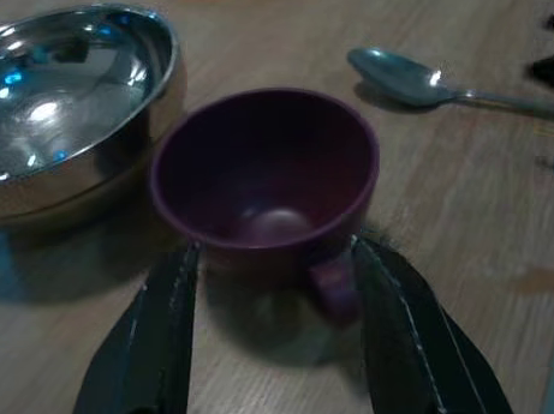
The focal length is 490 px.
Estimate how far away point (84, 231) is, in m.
0.290
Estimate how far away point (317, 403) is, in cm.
20.5
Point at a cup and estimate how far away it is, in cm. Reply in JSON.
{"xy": [262, 175], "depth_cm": 27.4}
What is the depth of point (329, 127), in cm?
24.8
